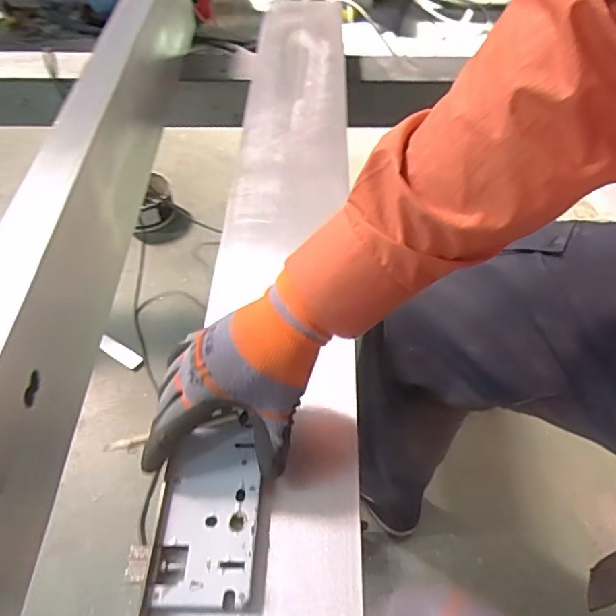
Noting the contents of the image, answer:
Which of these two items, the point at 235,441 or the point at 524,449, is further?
the point at 524,449

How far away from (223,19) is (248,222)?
88.26 inches

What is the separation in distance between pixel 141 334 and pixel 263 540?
931mm

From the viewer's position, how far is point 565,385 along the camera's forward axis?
1.493 feet

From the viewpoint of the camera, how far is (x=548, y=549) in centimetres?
92.5

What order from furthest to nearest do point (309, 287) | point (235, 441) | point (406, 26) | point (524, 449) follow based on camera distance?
point (406, 26)
point (524, 449)
point (235, 441)
point (309, 287)

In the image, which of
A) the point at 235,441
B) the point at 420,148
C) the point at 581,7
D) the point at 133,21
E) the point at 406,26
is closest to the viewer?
the point at 581,7

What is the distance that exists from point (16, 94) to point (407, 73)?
744 mm

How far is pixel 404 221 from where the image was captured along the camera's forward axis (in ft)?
1.068

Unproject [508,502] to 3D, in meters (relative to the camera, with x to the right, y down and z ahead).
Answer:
(0.368, 0.356, 0.969)

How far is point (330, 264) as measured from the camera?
1.165ft

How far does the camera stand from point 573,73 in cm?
26.3

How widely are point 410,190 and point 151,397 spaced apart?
1026 mm

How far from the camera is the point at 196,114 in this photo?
1.016 metres

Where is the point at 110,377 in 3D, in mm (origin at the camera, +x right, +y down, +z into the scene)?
(-431, 153, 1185)

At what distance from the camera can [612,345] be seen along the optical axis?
0.413 meters

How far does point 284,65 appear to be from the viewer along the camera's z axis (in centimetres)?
92.4

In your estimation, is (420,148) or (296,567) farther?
(296,567)

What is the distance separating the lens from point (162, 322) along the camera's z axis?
1.299m

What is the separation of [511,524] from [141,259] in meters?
1.060

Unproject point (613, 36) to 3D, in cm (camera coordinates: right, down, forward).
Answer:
(14.3, -12.8, 24.8)

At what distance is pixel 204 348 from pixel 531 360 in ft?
0.951
